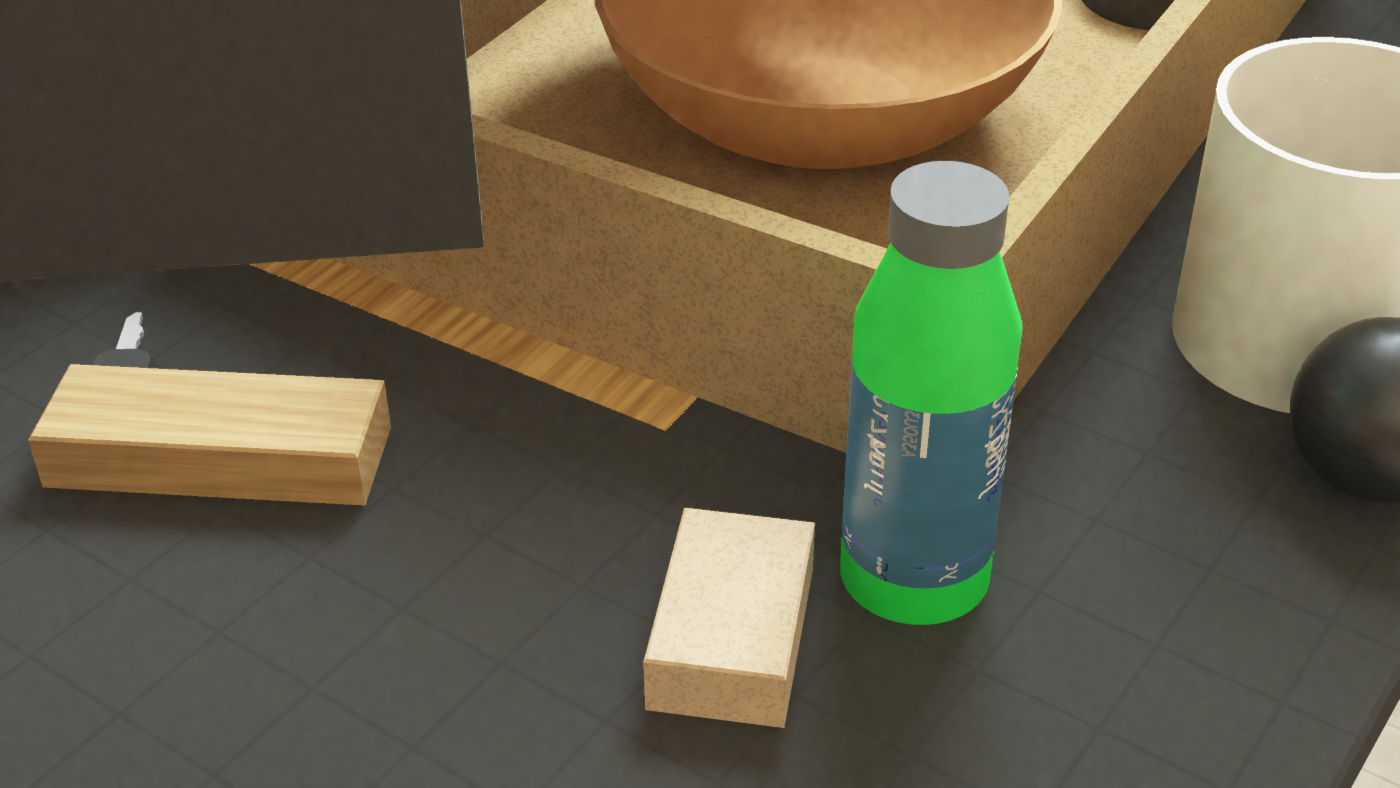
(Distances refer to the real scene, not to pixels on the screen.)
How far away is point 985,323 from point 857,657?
0.11m

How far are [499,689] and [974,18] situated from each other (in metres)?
0.38

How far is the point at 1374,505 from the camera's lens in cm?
58.6

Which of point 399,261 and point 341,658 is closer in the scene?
point 341,658

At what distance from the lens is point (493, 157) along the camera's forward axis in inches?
24.21

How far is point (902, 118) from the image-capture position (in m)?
0.67

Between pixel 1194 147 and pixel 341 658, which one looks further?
pixel 1194 147

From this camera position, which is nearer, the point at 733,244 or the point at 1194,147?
the point at 733,244

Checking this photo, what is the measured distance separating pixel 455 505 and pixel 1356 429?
273mm

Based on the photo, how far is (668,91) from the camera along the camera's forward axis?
2.246 ft

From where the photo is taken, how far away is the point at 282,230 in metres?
0.45

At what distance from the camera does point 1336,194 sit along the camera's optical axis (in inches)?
22.29

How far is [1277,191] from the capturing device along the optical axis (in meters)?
0.58

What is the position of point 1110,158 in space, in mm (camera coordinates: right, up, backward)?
(138, 79, -632)

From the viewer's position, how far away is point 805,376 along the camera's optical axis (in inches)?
23.48

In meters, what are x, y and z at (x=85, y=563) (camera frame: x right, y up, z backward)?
(-0.186, -0.051, -0.570)

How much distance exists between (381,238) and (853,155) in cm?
26.9
